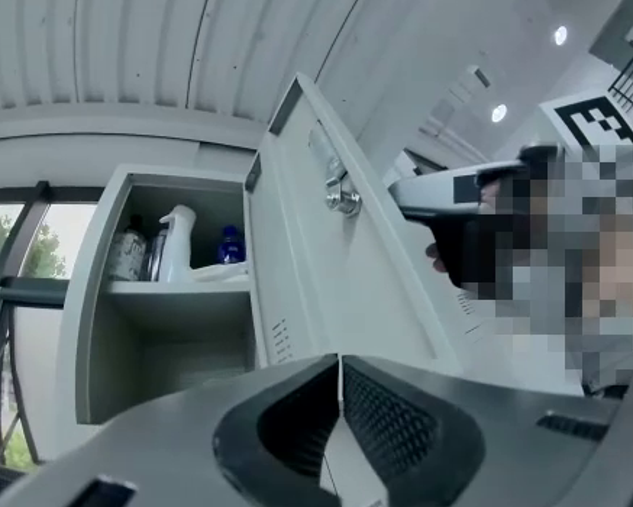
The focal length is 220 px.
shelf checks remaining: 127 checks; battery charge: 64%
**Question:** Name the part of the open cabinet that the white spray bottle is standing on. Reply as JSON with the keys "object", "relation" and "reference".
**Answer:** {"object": "white spray bottle", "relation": "on", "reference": "cabinet shelf"}

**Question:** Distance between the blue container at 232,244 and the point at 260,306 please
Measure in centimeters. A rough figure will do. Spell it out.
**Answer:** Twenty-nine centimetres

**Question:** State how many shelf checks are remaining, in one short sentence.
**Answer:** There are 127 shelf checks remaining.

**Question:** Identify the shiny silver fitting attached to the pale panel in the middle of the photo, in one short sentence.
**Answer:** It is a metal lock or latch on the cabinet door.

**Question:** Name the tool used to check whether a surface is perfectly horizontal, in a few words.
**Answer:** A spirit level

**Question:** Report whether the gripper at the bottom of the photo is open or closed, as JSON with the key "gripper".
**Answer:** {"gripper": "closed"}

